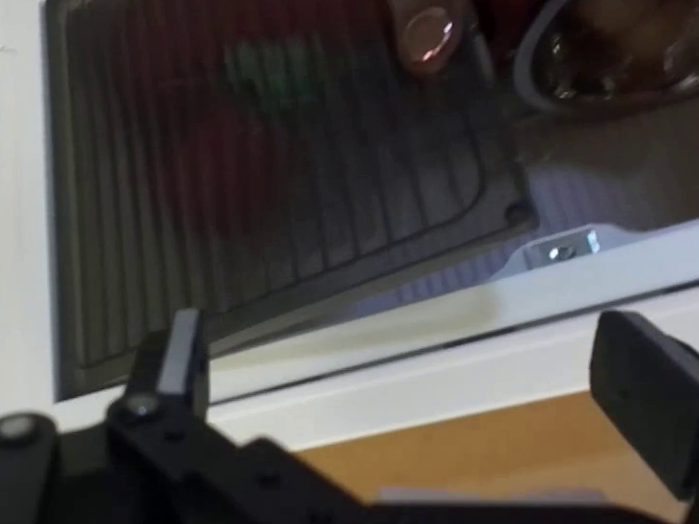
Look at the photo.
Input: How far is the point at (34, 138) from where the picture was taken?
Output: around 0.321 m
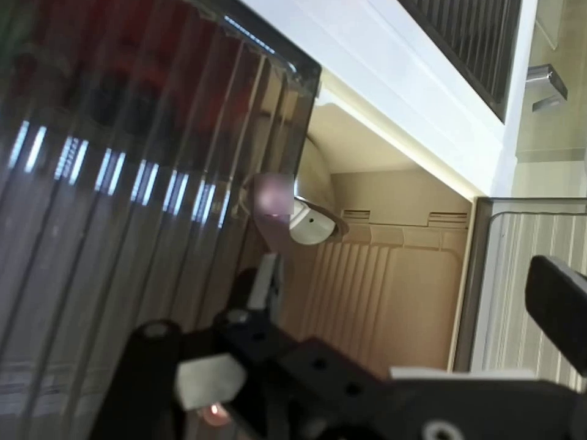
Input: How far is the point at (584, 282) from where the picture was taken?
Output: around 0.133 m
